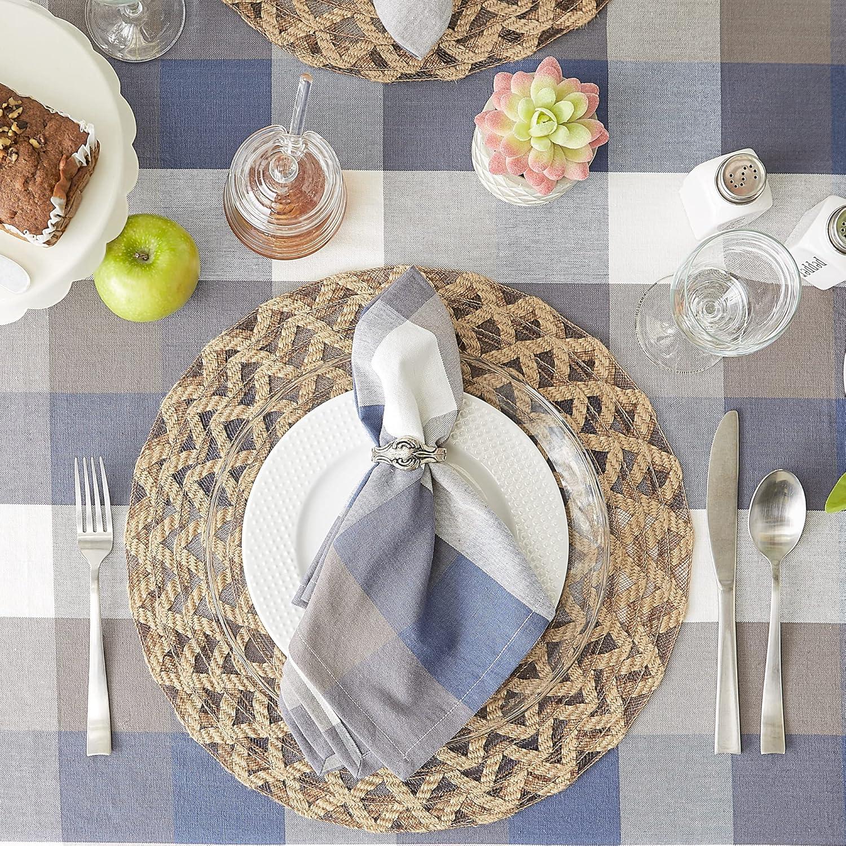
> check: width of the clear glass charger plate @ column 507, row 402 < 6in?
no
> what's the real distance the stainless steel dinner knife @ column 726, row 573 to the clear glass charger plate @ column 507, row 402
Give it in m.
0.189m
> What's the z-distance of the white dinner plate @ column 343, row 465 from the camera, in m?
0.783m
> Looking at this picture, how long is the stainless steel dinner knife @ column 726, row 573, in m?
0.230m
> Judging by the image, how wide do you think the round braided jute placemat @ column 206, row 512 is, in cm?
38.0cm
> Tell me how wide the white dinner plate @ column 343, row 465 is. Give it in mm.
208mm
